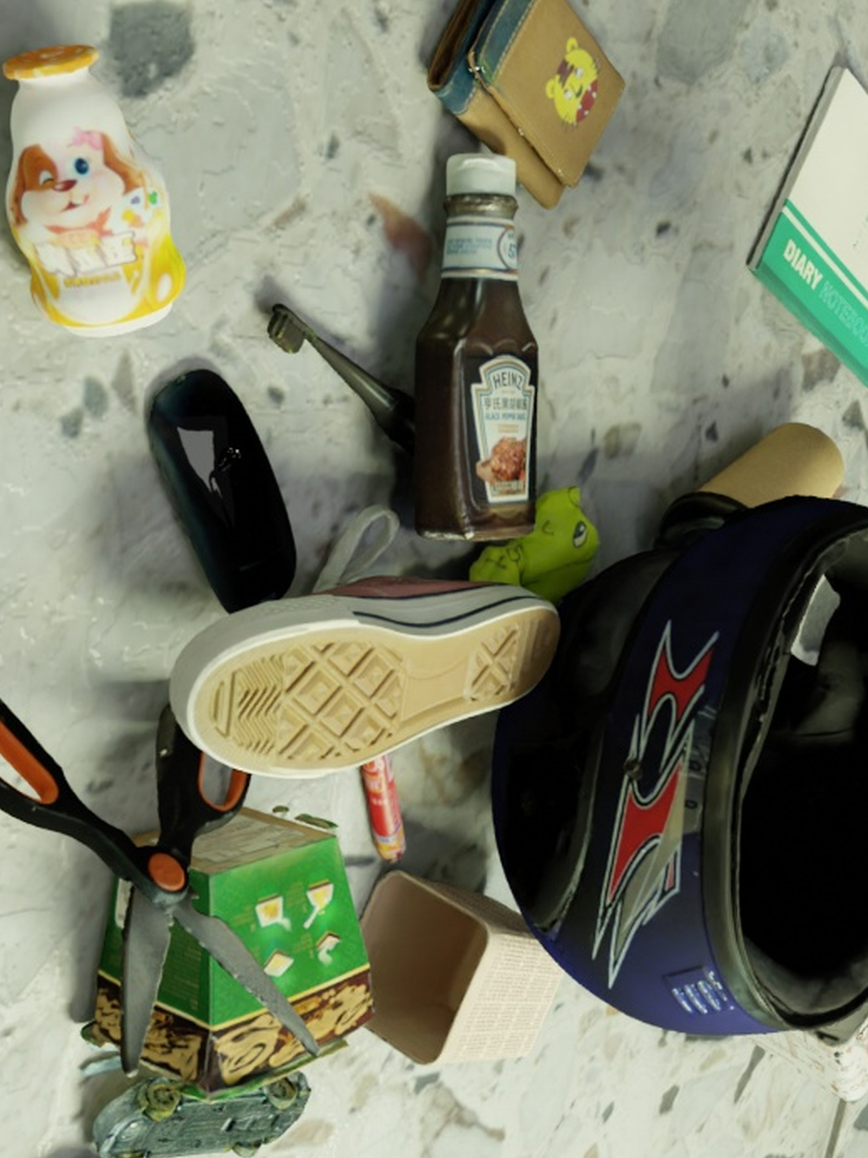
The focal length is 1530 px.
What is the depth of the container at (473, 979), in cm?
92.8
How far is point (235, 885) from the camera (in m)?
0.714
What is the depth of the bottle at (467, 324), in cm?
79.3
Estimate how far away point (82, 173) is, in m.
0.581
